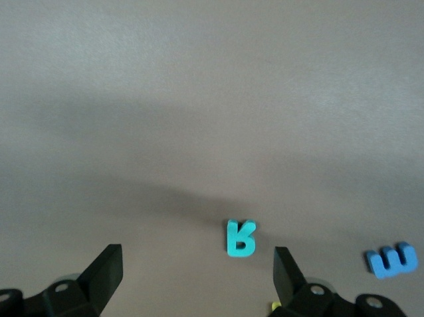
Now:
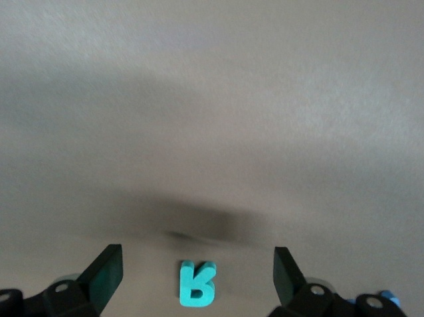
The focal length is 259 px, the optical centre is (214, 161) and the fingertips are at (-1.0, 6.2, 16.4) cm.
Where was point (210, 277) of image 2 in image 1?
[251, 231]
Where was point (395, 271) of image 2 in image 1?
[408, 223]
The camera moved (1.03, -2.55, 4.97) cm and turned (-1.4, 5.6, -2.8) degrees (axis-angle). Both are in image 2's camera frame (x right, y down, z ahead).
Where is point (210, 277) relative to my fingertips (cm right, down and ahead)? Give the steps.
Same point in image 1: (251, 231)
Lens distortion: small
Without the rotation = (251, 231) rotated by (1.4, -5.6, 2.8) degrees = (222, 225)
Parallax in y = 225 - 277 = -52 px
Pixels from centre = 225 - 161 = 64 px
Depth = (focal length * move down - pixels from centre * move ahead) / parallax = (259 * (-2.55) - 64 * 4.97) / (-52) = (-660.45 - 318.08) / (-52) = -978.53 / (-52) = 18.8 cm
Right of the camera = (x - centre x) * depth / focal length = (210 - 214) * 18.8 / 259 = -0.3 cm
Down from the camera = (y - centre y) * depth / focal length = (277 - 161) * 18.8 / 259 = 8.4 cm
Offset = (right, down, depth) - fingertips = (-0.3, 8.4, 18.8) - (-1.0, 6.2, 16.4) = (0.7, 2.2, 2.4) cm
Between the fingers? no
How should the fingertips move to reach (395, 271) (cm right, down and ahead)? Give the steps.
Same point in image 1: (408, 223)
Lens distortion: small
Without the rotation = (408, 223) rotated by (1.4, -5.6, 2.8) degrees = (367, 221)
Parallax in y = 221 - 271 = -50 px
Pixels from centre = 221 - 161 = 60 px
Depth = (focal length * move down - pixels from centre * move ahead) / parallax = (259 * (-2.55) - 60 * 4.97) / (-50) = (-660.45 - 298.2) / (-50) = -958.65 / (-50) = 19.2 cm
Right of the camera: about 13.6 cm
Down from the camera: about 8.3 cm
Offset = (right, down, depth) - fingertips = (13.6, 8.3, 19.2) - (-1.0, 6.2, 16.4) = (14.6, 2.1, 2.8) cm
Between the fingers? no
